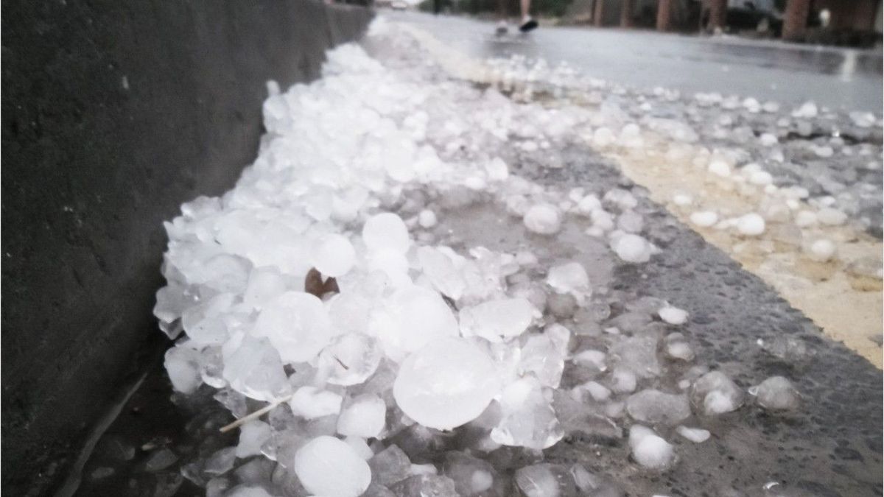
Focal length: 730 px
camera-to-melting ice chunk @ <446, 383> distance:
17.0 centimetres
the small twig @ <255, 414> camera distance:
17.8 centimetres
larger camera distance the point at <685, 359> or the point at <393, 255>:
the point at <393, 255>
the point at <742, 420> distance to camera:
18.3 centimetres
